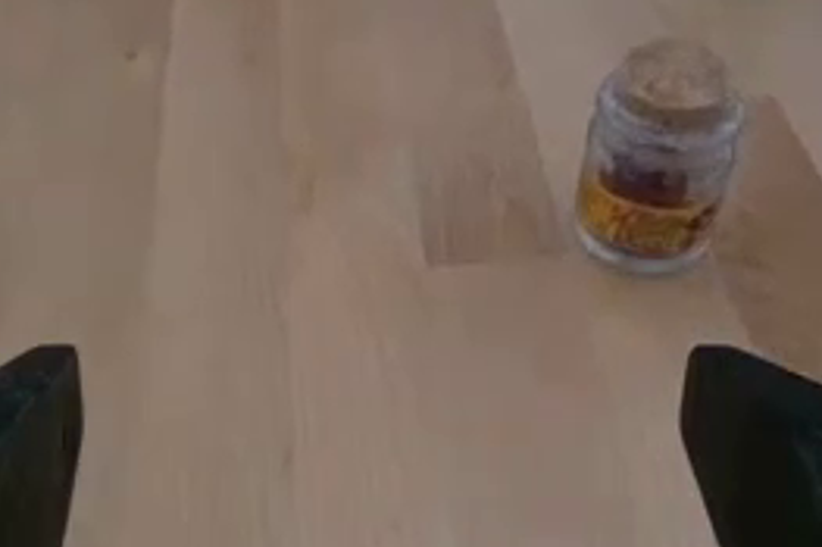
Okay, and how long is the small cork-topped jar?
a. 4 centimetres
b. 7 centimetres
b

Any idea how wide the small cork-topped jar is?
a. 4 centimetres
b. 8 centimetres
a

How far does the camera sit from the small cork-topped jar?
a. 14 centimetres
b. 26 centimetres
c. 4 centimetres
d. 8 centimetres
b

